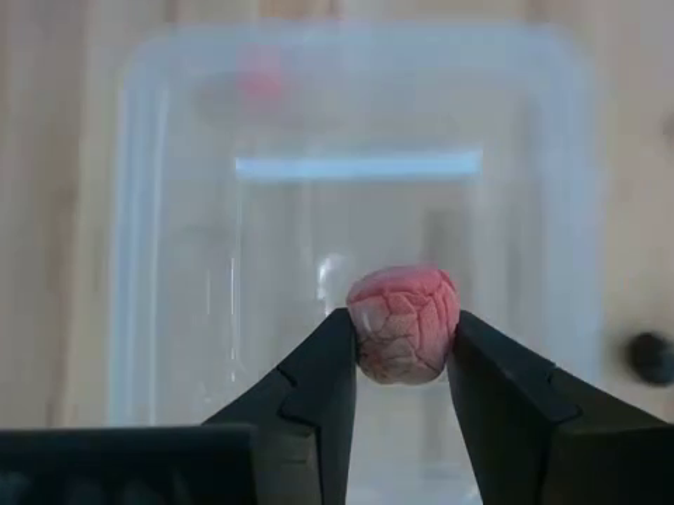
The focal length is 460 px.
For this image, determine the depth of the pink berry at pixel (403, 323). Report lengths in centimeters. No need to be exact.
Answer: About 9cm
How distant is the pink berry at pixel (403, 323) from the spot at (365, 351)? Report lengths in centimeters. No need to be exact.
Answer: About 1cm
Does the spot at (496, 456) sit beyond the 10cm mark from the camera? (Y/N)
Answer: N
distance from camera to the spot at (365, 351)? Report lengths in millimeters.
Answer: About 95mm
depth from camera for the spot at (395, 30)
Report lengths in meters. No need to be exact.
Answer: About 0.23m
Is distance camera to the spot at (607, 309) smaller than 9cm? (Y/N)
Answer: N
